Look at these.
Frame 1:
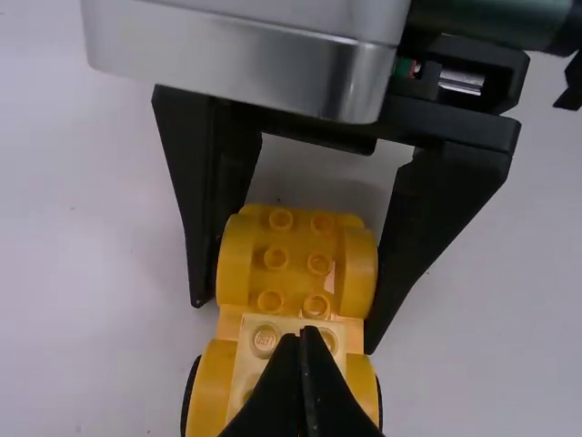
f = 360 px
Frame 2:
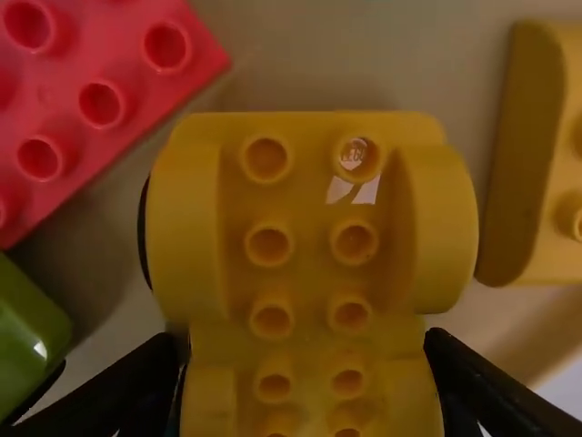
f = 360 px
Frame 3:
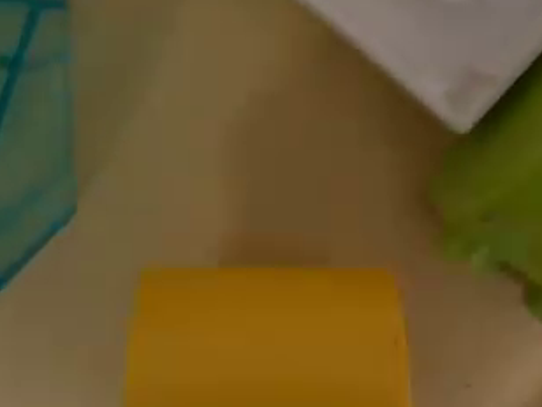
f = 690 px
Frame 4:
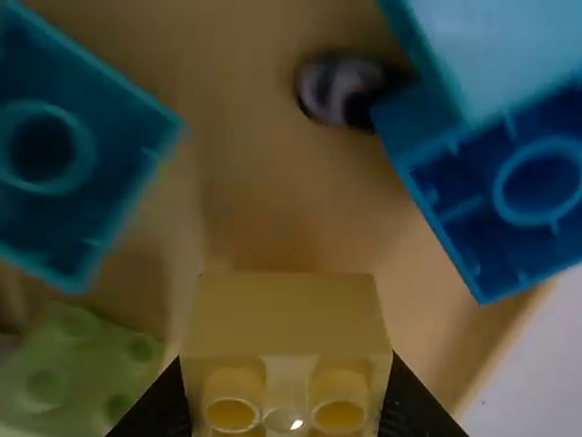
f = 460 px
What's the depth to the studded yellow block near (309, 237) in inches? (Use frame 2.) 2.5 in
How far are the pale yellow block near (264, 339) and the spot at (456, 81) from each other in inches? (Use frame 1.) 3.5 in
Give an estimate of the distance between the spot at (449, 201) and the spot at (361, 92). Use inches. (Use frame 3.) 0.8 in
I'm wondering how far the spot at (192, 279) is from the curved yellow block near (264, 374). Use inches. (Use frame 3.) 0.7 in
